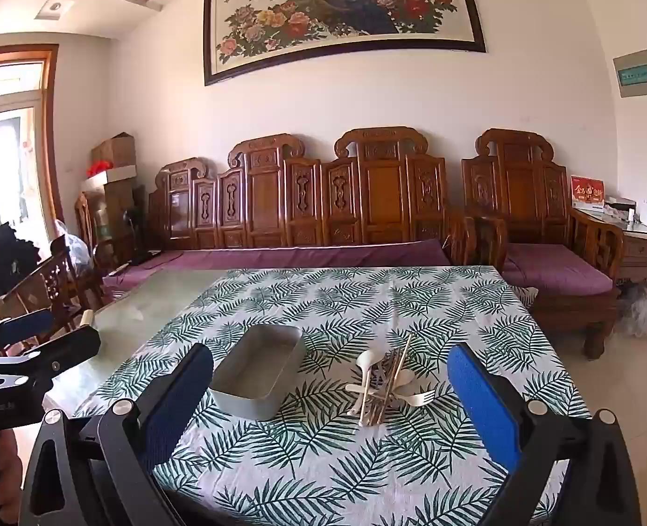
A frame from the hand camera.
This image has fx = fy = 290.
(1) I wonder if the tin @ (258, 378) is further away from the camera than point (407, 61). True or false?
Solution: false
(2) How far apart are point (299, 130) and the tin @ (258, 378) in real space, point to point? No need to be exact.
Solution: about 147 cm
(3) Camera-to-point (161, 294) range? No need to be exact.
Solution: about 91 cm
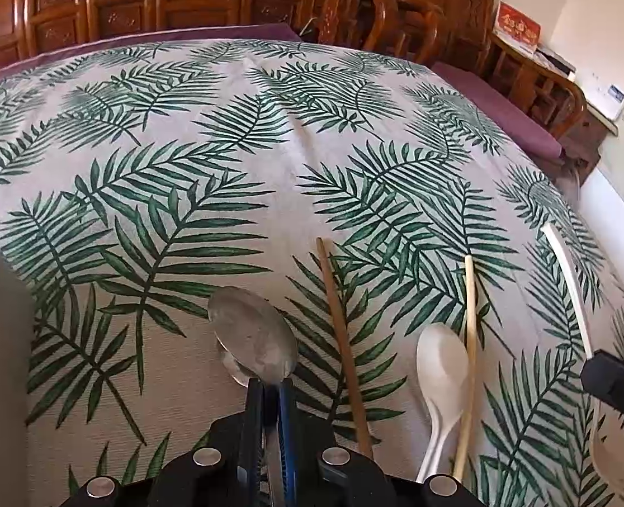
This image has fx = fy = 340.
(4) I wonder if the pale chopstick @ (472, 322) is further away from the camera than the dark brown chopstick @ (344, 349). True or false?
Solution: true
(5) How far apart are the white plastic spoon @ (439, 382) and the dark brown chopstick @ (344, 349) in real space, point to point? No need to be exact.
Solution: about 5 cm
(6) Camera-to-leaf-print tablecloth @ (216, 147) range? No need to be exact.
Solution: about 24 cm
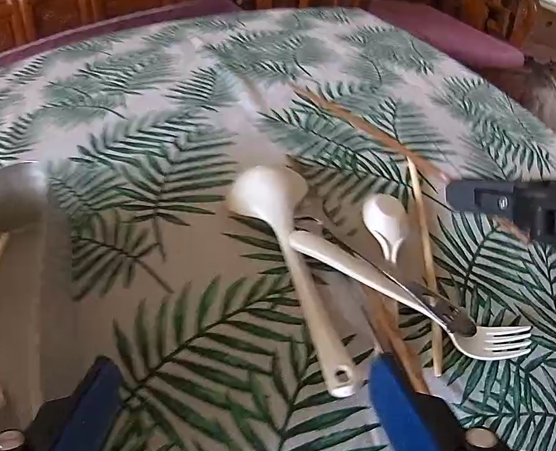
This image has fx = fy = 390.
(7) I wonder if the small white spoon @ (386, 220) is further away from the camera than the metal fork @ (494, 341). True or false?
Solution: true
(8) How far apart are point (545, 432) and the small white spoon @ (386, 220) in real space, point to point? No need to be exact.
Solution: about 16 cm
(9) Camera-to-big white ladle @ (278, 233) range? No need to be exact.
Solution: about 22 cm
